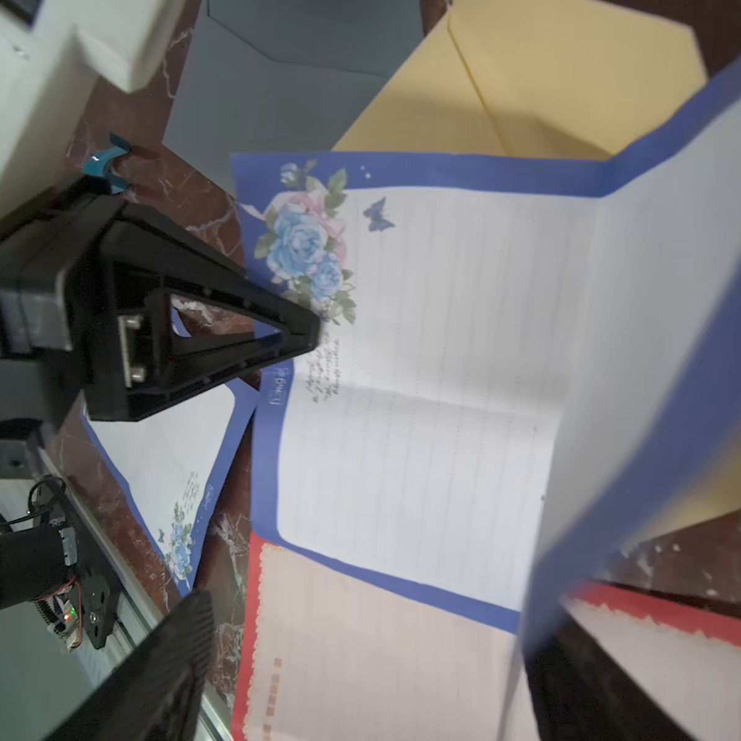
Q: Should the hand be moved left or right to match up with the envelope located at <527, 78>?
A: right
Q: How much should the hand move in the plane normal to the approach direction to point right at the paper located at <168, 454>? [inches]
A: 6.1 inches left; 4.3 inches down
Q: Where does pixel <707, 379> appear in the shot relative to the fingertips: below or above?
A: above
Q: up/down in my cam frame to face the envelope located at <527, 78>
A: up
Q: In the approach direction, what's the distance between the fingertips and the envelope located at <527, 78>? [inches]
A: 5.5 inches
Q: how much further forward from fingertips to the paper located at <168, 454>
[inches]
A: 7.9 inches
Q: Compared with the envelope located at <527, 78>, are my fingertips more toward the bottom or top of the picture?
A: bottom
